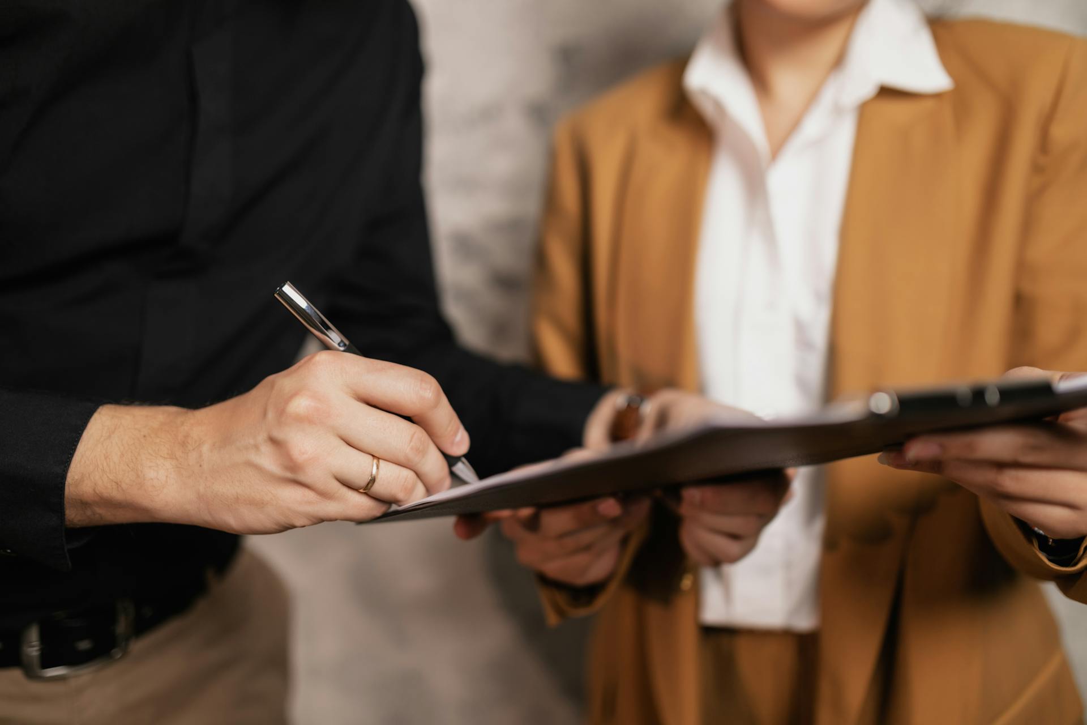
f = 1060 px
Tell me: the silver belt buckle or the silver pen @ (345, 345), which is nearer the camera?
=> silver pen
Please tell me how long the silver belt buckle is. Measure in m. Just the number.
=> 0.061
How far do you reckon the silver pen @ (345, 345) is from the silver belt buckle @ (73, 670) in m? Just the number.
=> 0.257
